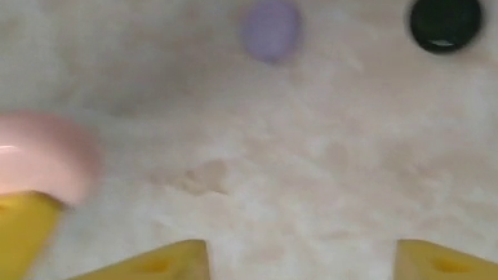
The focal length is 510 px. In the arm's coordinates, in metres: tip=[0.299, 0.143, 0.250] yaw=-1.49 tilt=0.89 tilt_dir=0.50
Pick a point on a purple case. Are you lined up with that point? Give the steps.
Purple case: at (271, 29)
Where the gripper would land, going straight down: (483, 254)
Error right in the image ≈ -0.130 m
Error up in the image ≈ 0.160 m
Image right, in the arm's axes = (cos(yaw), sin(yaw)) = (cos(-1.49), sin(-1.49)) = (0.081, -0.997)
Image up, in the arm's axes = (-sin(yaw), cos(yaw)) = (0.997, 0.081)
Move = error right · image right + error up · image up = -0.130 · (0.081, -0.997) + 0.160 · (0.997, 0.081) = (0.149, 0.143) m
Target = tip + move = (0.299, 0.143) + (0.149, 0.143) = (0.448, 0.286) m
Length of the move = √(0.149² + 0.143²) = 0.207 m
Lined up (within 0.02 m)? 0.207 ≥ 0.02, so no
